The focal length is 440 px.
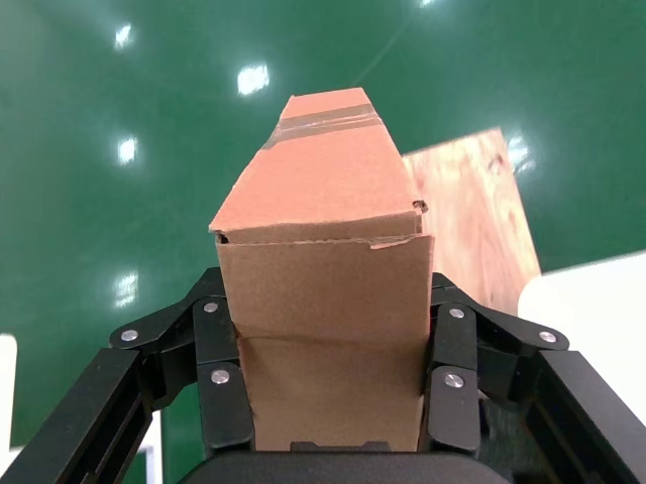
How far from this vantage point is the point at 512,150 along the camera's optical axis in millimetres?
606

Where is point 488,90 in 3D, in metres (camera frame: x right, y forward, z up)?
(0.227, 0.626, 0.210)

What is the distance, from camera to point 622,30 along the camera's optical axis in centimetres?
57.8

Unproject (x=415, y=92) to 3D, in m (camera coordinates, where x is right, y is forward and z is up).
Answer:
(0.135, 0.662, 0.221)

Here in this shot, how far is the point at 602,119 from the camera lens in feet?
1.873

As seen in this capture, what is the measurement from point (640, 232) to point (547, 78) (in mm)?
227

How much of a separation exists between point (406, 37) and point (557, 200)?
32.5cm

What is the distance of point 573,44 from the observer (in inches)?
23.40

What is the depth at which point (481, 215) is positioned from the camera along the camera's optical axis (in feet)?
1.985

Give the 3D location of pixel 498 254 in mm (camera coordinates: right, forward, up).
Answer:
(230, 596, -17)

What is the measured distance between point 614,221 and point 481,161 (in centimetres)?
17.0

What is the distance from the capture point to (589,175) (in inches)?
22.41

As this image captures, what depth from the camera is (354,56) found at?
0.703 m

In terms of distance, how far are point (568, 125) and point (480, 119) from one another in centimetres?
10.6

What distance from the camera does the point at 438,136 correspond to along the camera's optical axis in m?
0.643

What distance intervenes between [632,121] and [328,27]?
44.9cm

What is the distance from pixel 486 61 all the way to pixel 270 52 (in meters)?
0.331

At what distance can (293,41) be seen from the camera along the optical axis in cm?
72.3
